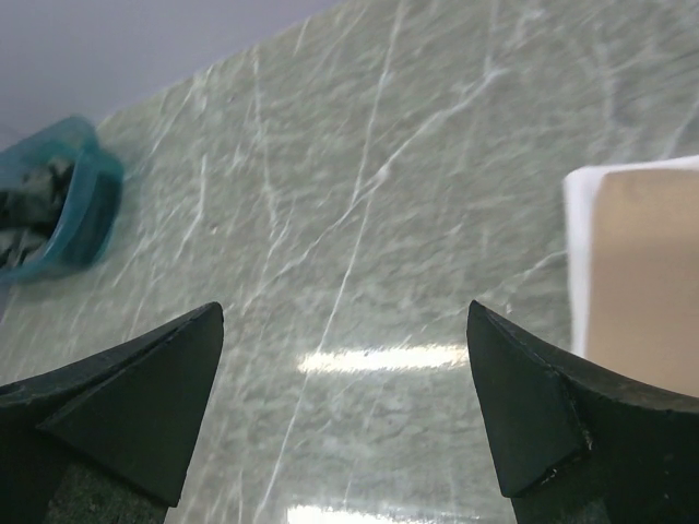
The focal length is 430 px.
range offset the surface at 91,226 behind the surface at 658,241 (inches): 13.7
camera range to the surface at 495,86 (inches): 15.9
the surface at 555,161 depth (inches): 13.9
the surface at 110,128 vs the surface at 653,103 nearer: surface at 653,103
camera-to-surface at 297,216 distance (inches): 18.6
